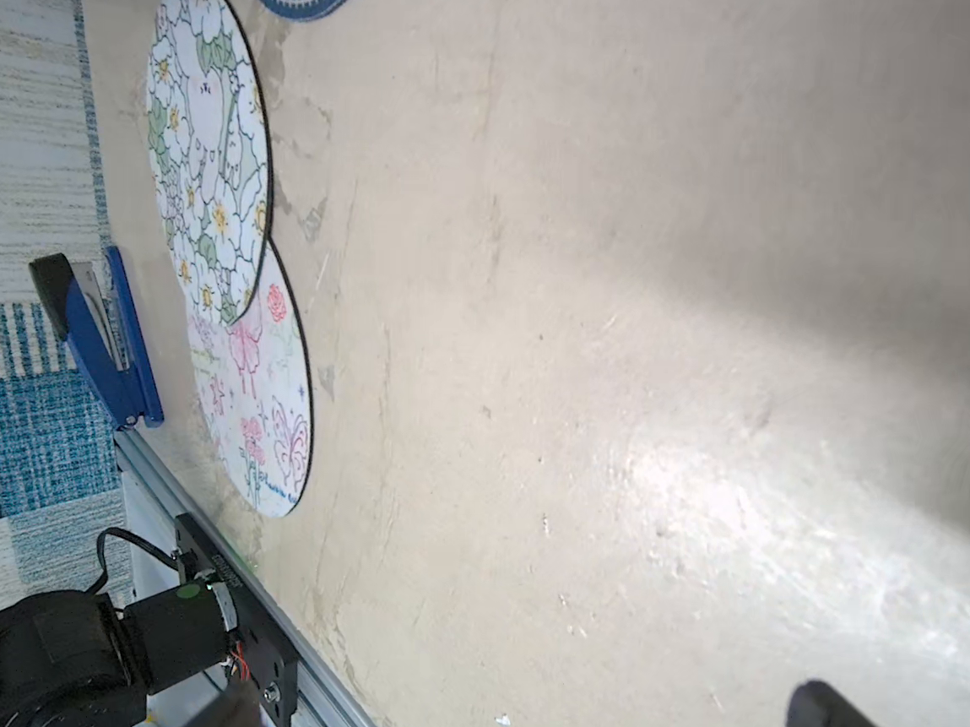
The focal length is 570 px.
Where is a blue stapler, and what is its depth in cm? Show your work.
Location: (111, 359)
Edges: (77, 268), (120, 428)
Size in pixels = √((120 − 77)² + (428 − 268)²) = 166 px
Actual size ≈ 13.4 cm
Depth = focal length × actual size ÷ size in pixels = 570 × 13.4 ÷ 166 = 46.0 cm
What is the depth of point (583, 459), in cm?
18.2
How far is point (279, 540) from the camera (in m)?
0.369
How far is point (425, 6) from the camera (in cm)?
19.4
